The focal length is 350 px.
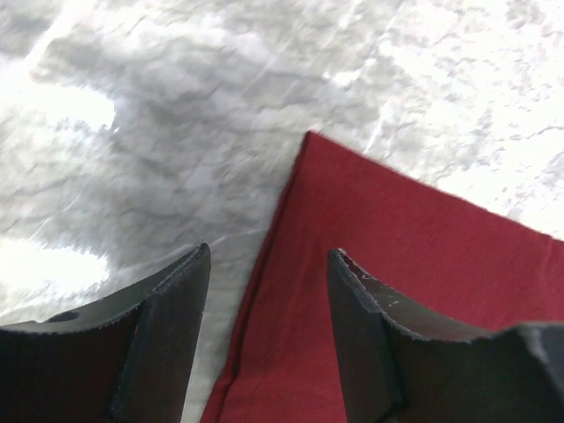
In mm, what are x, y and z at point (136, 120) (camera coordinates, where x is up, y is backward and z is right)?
(35, -132, -55)

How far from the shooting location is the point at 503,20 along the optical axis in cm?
17.6

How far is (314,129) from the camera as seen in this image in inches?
6.16

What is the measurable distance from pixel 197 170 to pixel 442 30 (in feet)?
0.437

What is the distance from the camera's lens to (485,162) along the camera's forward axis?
194mm

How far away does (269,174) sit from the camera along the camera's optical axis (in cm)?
15.4

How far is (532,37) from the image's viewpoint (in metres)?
0.185

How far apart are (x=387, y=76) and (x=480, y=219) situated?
0.103 meters

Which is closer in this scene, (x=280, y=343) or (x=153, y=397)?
(x=153, y=397)

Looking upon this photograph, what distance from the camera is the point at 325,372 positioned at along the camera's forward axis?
188mm

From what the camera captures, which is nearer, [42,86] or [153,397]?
[153,397]

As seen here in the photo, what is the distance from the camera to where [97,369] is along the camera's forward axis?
61mm

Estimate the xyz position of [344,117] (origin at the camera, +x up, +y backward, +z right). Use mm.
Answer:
(43, -160, 29)

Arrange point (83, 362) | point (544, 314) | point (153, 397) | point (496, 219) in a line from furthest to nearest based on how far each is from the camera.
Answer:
point (544, 314), point (496, 219), point (153, 397), point (83, 362)

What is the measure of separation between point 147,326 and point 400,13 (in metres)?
0.163

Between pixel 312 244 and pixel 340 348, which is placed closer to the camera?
pixel 340 348

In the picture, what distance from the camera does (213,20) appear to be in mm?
133

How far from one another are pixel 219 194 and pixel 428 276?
0.128 m

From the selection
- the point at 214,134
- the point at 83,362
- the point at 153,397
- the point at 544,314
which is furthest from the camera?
the point at 544,314

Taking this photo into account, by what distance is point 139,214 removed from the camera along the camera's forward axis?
140 mm

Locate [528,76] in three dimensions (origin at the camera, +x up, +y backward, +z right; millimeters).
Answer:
(74, -190, 135)

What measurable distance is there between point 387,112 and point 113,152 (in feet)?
0.401

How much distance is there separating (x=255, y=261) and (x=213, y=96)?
0.242 ft
